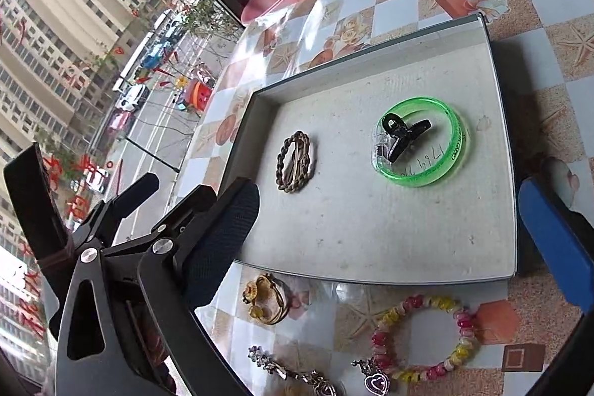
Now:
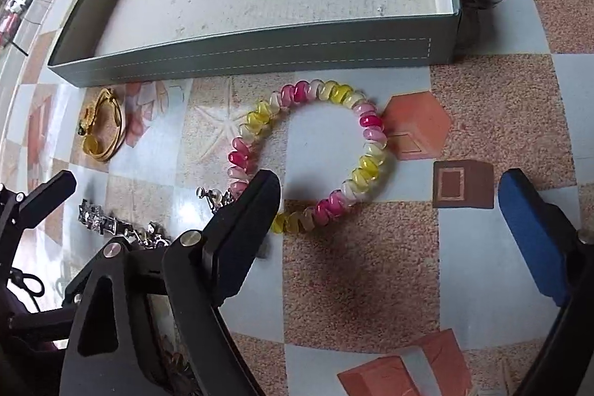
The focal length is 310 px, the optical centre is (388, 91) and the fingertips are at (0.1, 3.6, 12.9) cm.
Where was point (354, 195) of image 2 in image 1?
[453, 365]
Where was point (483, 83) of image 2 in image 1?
[546, 289]
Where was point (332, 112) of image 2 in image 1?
[440, 314]
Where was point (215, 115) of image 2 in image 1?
[359, 310]
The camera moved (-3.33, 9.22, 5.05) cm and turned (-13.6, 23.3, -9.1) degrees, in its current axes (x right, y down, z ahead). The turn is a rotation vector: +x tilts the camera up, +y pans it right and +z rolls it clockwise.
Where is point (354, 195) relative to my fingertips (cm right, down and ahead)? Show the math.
Match in image 1: (453, 365)
Lens distortion: too large to triangulate
Estimated depth ≈ 11.5 cm
Right of the camera = (x - centre x) × depth / focal length = (354 - 388) × 11.5 / 310 = -1.3 cm
Down from the camera = (y - centre y) × depth / focal length = (195 - 91) × 11.5 / 310 = 3.9 cm
From the fingertips = (right, down, depth) - fingertips = (-1.3, 3.9, 11.5) - (0.1, 3.6, 12.9) = (-1.4, 0.3, -1.4) cm
Between the fingers? yes
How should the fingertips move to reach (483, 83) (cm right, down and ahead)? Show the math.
Match in image 1: (546, 289)
Lens distortion: too large to triangulate
Estimated depth ≈ 13.7 cm
Right of the camera ≈ 4.4 cm
Down from the camera ≈ -0.4 cm
From the fingertips = (right, down, depth) - fingertips = (4.4, -0.4, 13.7) - (0.1, 3.6, 12.9) = (4.3, -4.0, 0.8) cm
Between the fingers? no
